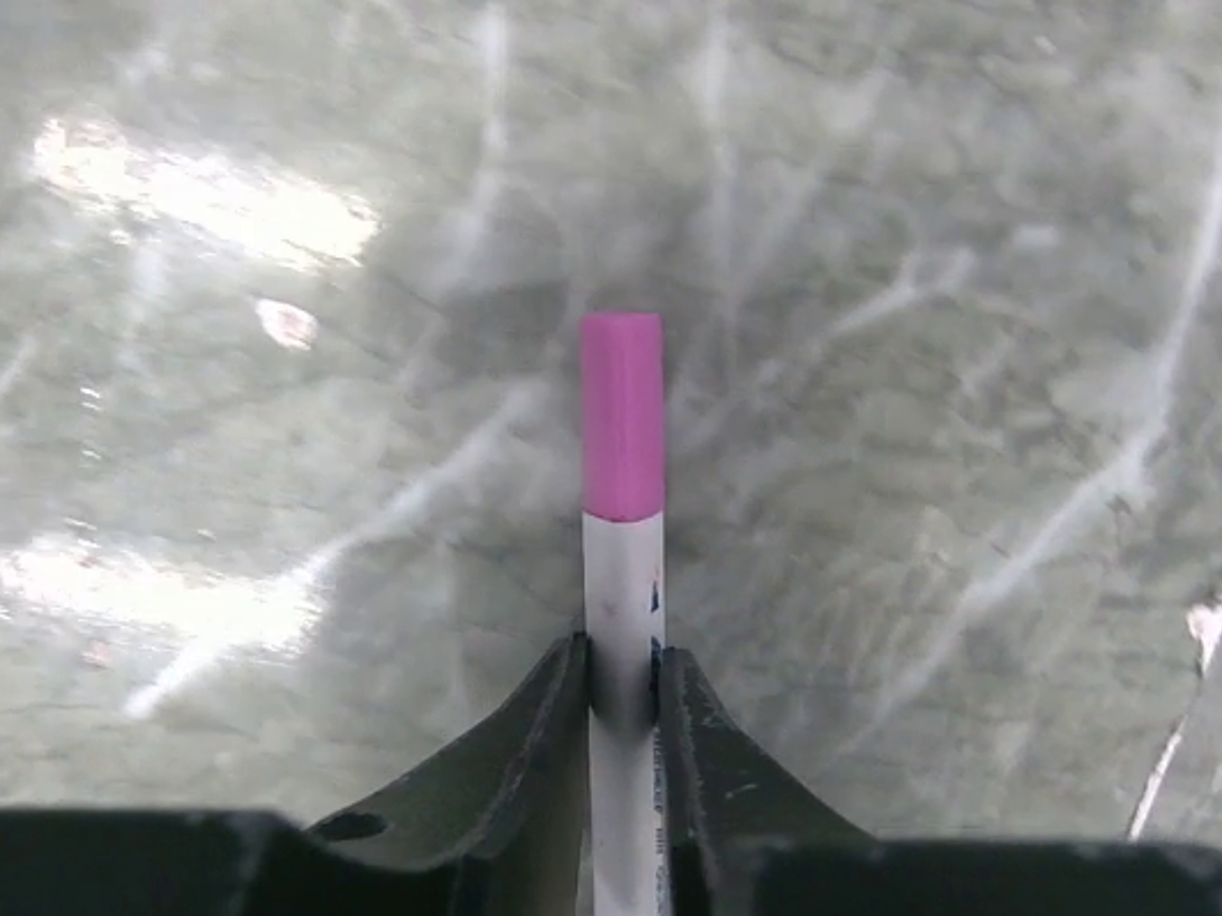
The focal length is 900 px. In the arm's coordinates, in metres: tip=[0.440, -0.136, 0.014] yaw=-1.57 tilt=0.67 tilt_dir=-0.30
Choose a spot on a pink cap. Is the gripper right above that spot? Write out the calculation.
Pink cap: pixel (617, 344)
Where the gripper would land: (628, 665)
Gap right in the image ≈ -0.003 m
Gap up in the image ≈ 0.052 m
Image right, in the arm's axes = (cos(yaw), sin(yaw)) = (cos(-1.57), sin(-1.57)) = (0.001, -1.000)
Image up, in the arm's axes = (-sin(yaw), cos(yaw)) = (1.000, 0.001)
Move = gap right × image right + gap up × image up = -0.003 × (0.001, -1.000) + 0.052 × (1.000, 0.001) = (0.052, 0.003) m
New position = tip + move = (0.440, -0.136) + (0.052, 0.003) = (0.492, -0.133) m
Length of the move = √(0.052² + 0.003²) = 0.052 m
Lined up (within 0.02 m)? 0.052 ≥ 0.02, so no
